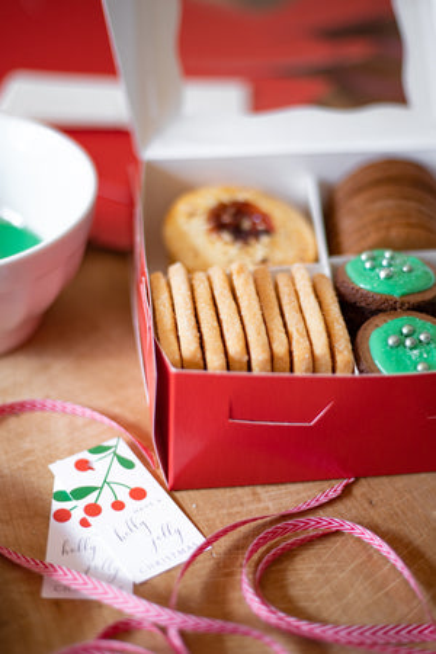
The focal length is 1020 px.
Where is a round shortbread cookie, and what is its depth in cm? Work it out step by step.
Position in the image: (236, 228)
Edges: (164, 224), (314, 234)
Apparent size = sqrt((314 - 164)^2 + (234 - 224)^2) = 150 px
Real size: about 6.3 cm
Distance = focal length * real size / apparent size = 1020 * 6.3 / 150 = 42.8 cm
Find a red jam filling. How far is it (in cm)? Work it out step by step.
Position in the image: (240, 220)
Edges: (208, 214), (272, 225)
Apparent size = sqrt((272 - 208)^2 + (225 - 214)^2) = 65 px
Real size: about 2.7 cm
Distance = focal length * real size / apparent size = 1020 * 2.7 / 65 = 42.4 cm
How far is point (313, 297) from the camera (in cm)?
37.1
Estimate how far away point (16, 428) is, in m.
0.377
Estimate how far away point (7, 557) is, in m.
0.334
